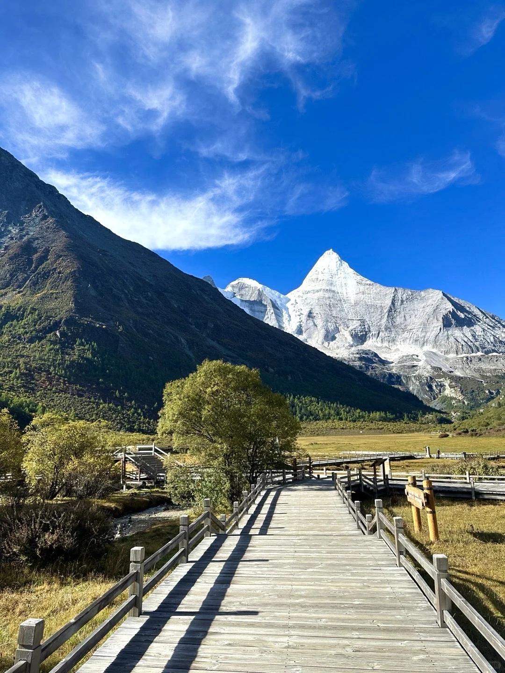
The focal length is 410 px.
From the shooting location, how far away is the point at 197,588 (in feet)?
29.1

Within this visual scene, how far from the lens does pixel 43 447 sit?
31719 millimetres

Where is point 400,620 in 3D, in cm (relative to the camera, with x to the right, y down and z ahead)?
(257, 495, 708)

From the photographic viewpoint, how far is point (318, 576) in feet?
32.0

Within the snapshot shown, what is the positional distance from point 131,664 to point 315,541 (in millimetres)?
8448

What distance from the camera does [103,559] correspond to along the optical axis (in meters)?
17.0

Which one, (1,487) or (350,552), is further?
(1,487)

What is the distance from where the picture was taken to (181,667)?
573 centimetres

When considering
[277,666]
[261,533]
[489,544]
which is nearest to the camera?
[277,666]

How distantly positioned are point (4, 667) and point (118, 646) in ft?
14.2

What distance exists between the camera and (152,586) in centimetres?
798

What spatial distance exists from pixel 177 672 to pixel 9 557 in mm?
13754

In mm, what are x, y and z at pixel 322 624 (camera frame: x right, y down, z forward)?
(1203, 4961, 7000)

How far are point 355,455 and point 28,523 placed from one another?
5255 cm

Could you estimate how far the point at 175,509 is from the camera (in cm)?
3266

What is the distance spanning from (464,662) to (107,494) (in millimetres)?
32949

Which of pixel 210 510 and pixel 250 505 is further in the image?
pixel 250 505

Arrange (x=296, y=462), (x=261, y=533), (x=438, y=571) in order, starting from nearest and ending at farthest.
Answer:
(x=438, y=571), (x=261, y=533), (x=296, y=462)

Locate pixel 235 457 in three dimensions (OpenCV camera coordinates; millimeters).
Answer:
(-1236, 8786, 29453)

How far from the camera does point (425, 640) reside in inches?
251

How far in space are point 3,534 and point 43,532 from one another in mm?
1698

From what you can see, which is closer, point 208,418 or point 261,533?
point 261,533

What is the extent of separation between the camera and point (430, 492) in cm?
1784
